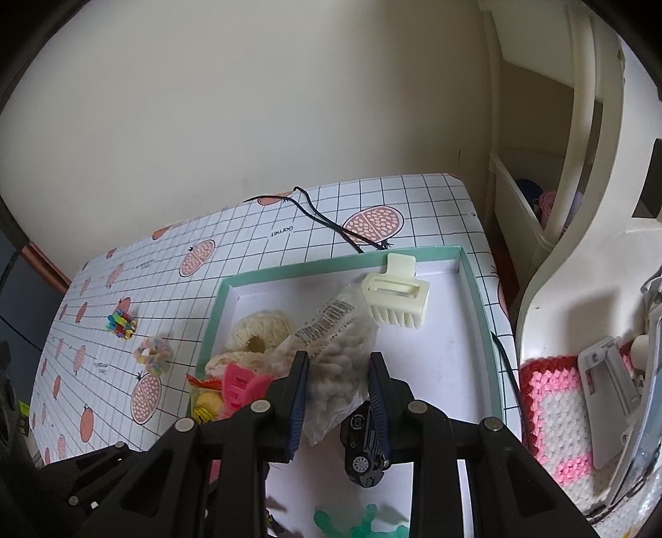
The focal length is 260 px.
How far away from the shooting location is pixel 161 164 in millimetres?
388

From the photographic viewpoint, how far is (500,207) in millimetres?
328

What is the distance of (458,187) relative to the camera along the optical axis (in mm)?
280

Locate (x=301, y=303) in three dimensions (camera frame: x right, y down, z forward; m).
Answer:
(-0.031, 0.011, 0.233)

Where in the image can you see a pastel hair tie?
(152,355)

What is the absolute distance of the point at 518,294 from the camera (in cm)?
28.1

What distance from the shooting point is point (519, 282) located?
28.3 cm

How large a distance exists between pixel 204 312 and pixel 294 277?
0.125 m

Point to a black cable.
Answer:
(331, 223)

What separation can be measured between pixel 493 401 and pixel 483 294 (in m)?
0.099

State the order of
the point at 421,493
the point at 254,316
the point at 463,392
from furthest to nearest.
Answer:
the point at 254,316, the point at 463,392, the point at 421,493

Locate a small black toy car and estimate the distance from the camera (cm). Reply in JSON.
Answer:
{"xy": [364, 448], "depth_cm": 12.4}

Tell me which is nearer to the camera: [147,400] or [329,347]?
[329,347]

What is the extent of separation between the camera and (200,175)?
41.7 cm

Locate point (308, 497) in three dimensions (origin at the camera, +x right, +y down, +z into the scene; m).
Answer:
(-0.019, 0.147, 0.138)

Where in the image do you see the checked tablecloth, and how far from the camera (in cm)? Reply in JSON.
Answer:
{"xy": [173, 289], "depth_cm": 31.5}

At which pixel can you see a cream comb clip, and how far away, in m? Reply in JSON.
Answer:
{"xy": [394, 298], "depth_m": 0.178}

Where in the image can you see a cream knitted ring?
(257,337)

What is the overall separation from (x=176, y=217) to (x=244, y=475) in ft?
2.067

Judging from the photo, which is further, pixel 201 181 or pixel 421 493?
pixel 201 181

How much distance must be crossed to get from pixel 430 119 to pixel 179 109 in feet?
1.368

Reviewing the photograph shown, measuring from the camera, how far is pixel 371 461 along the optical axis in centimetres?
11.8

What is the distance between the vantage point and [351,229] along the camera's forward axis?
0.922 ft
